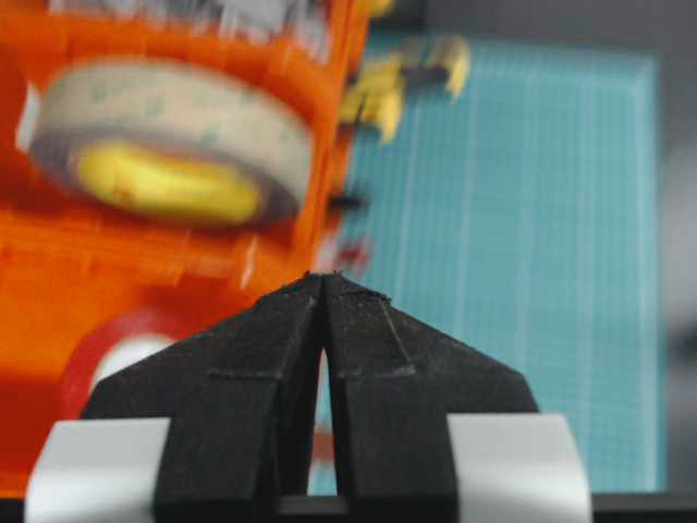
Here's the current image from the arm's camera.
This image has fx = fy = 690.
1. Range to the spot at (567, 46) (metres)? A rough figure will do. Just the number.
0.66
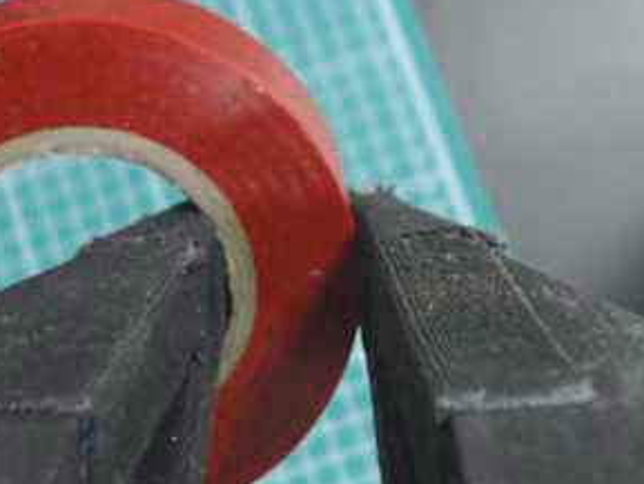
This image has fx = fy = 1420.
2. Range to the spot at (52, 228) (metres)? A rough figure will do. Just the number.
0.51
